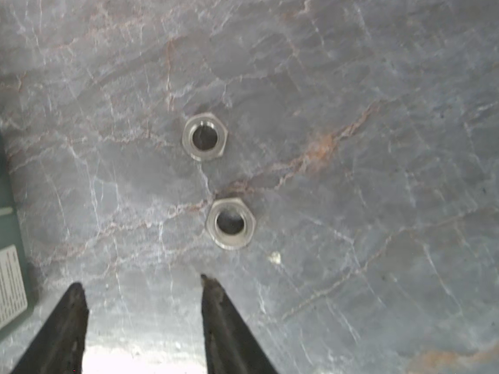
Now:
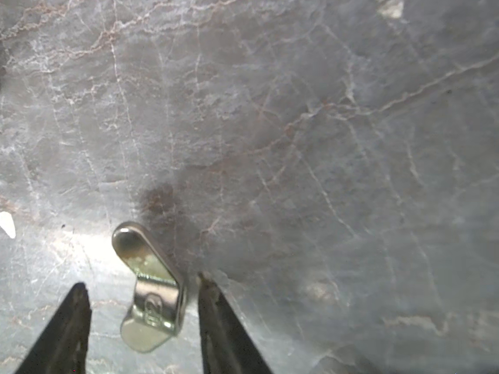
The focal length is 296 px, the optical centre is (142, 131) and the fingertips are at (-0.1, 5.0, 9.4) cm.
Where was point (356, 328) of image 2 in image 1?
out of view
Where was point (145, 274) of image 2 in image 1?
out of view
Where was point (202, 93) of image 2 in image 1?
[176, 306]
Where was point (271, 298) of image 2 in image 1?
out of view
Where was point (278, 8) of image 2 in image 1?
[214, 254]
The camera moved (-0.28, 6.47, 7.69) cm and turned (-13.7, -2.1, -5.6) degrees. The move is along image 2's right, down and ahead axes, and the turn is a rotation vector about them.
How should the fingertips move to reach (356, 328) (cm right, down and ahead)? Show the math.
In image 1: out of view, so can't triangulate
Depth by eye ≈ 9.7 cm
Right of the camera ≈ 7.0 cm
Down from the camera ≈ 6.1 cm
From the fingertips = (right, down, depth) - fingertips = (7.0, 6.1, 9.7) - (-0.1, 5.0, 9.4) = (7.1, 1.1, 0.3) cm
If I closed now, would that point be between the fingertips? no
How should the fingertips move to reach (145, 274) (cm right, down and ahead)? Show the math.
In image 1: out of view, so can't triangulate
Depth by eye ≈ 10.2 cm
Right of the camera ≈ 0.1 cm
Down from the camera ≈ 4.6 cm
From the fingertips = (right, down, depth) - fingertips = (0.1, 4.6, 10.2) - (-0.1, 5.0, 9.4) = (0.2, -0.4, 0.8) cm
If I closed now, would that point be between the fingertips? maybe
